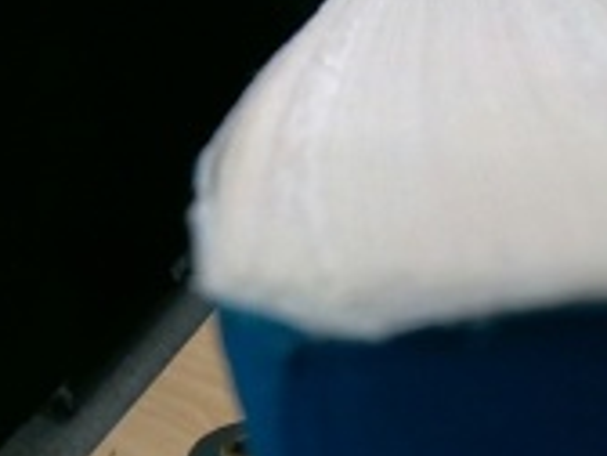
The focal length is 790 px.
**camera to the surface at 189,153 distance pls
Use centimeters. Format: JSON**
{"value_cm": 183.1}

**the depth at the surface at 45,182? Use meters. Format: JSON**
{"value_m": 1.602}

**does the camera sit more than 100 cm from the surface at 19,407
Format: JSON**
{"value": true}

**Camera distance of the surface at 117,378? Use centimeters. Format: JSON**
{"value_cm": 182.1}

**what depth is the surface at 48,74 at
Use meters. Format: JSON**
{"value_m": 1.559}

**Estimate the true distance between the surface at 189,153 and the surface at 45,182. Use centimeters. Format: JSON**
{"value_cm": 33.6}

